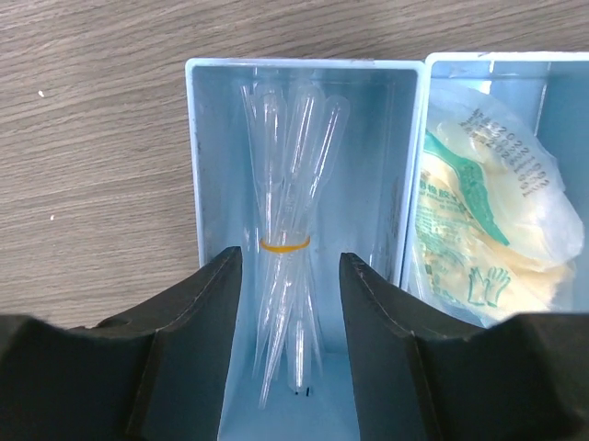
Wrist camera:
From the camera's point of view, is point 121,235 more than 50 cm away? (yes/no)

No.

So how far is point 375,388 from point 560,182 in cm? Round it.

9 cm.

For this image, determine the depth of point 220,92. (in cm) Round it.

13 cm.

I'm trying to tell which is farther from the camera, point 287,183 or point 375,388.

Point 287,183.

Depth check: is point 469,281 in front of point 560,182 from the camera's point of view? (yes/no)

No.

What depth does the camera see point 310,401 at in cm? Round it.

19 cm.

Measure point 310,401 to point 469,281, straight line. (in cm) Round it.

10 cm.

